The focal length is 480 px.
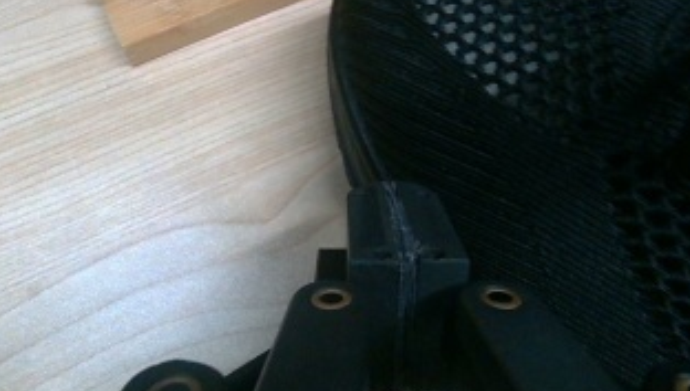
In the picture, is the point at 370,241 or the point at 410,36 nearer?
the point at 370,241

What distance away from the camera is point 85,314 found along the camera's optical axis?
12.8cm

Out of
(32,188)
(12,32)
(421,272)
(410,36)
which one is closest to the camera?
(421,272)

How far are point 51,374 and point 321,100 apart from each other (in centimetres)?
11.0

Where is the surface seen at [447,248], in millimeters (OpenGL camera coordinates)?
(17, -9, -81)

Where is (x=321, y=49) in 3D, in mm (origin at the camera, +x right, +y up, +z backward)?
(-8, 51, -168)

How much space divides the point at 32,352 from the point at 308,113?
0.338 ft

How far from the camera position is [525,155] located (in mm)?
118

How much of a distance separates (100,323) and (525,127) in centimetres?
12.4

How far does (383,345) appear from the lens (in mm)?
82

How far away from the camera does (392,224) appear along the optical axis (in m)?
0.089

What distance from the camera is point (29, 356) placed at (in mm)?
123

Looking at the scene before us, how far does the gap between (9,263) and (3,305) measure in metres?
0.012

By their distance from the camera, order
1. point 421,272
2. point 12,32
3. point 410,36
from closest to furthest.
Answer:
point 421,272, point 410,36, point 12,32

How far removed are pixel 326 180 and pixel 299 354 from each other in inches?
3.44

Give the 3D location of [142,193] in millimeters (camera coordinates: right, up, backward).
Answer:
(-61, 1, -144)

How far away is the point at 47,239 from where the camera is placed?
13.8cm

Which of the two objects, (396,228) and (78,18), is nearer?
(396,228)

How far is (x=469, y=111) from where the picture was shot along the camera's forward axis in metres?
0.114

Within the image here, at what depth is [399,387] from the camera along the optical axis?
8.4 centimetres

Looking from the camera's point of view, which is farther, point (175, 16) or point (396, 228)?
point (175, 16)

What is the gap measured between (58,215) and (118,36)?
6.1cm

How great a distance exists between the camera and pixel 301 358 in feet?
0.203
